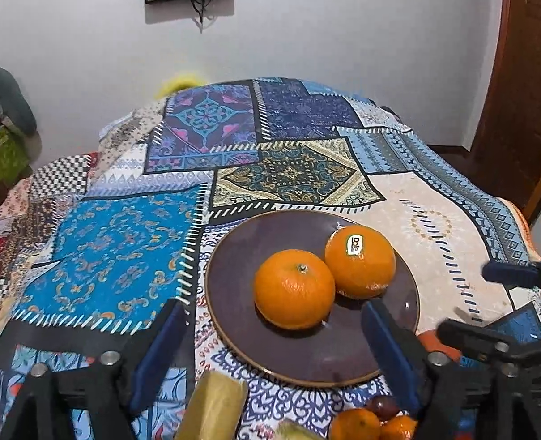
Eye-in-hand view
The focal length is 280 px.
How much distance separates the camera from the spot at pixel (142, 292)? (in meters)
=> The camera is 0.231 meters from the spot at pixel (142, 292).
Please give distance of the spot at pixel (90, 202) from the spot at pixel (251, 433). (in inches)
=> Straight line: 16.1 inches.
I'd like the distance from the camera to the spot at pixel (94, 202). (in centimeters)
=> The spot at pixel (94, 202) sits about 38.3 centimeters away.
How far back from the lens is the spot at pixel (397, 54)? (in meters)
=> About 1.304 meters from the camera.
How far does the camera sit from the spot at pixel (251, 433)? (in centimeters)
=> Around 14.3 centimeters.
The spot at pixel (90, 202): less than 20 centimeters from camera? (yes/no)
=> No
